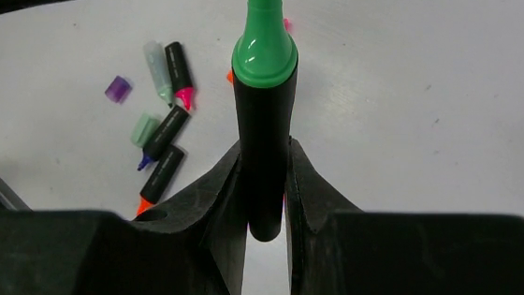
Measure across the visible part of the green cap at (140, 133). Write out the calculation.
Actual size ≈ 4.3 cm
Opposite edges: (134, 144), (152, 116)
Size in pixels = √((152 − 134)² + (144 − 116)²) = 33 px
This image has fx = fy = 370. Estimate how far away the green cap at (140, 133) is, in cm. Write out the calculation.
Depth = focal length × actual size ÷ size in pixels = 370 × 4.3 ÷ 33 = 48.2 cm
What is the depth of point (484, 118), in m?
0.352
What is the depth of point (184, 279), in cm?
5.5
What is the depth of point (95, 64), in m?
0.555
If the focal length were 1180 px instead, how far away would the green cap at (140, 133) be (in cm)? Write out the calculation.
Depth = focal length × actual size ÷ size in pixels = 1180 × 4.3 ÷ 33 = 153.8 cm
